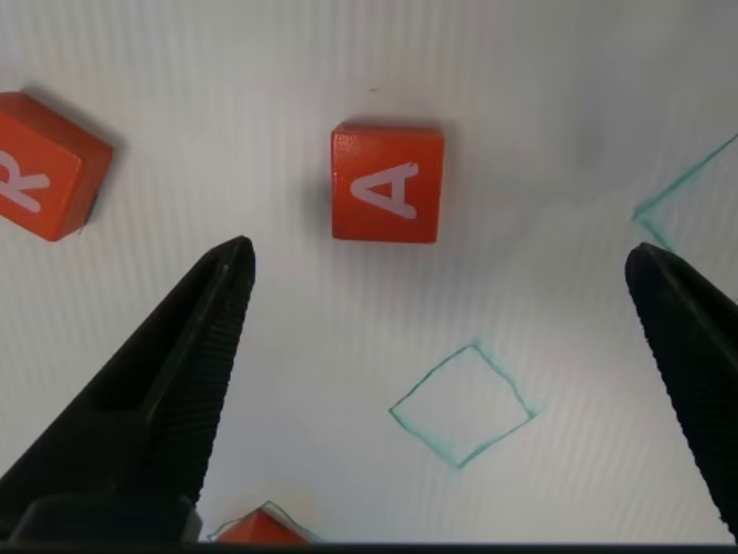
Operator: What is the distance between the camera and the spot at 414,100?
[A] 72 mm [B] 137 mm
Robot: B
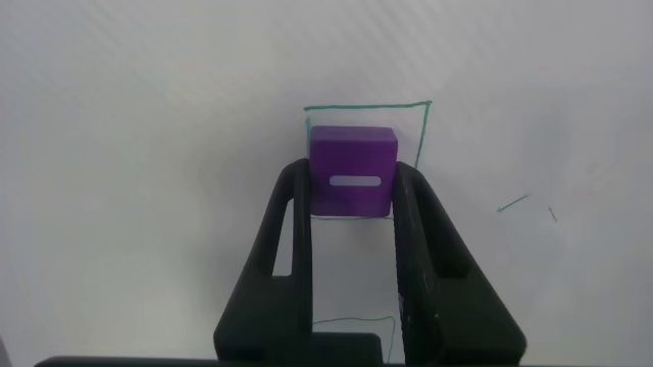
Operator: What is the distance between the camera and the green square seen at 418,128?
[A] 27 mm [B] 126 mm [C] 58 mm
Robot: B
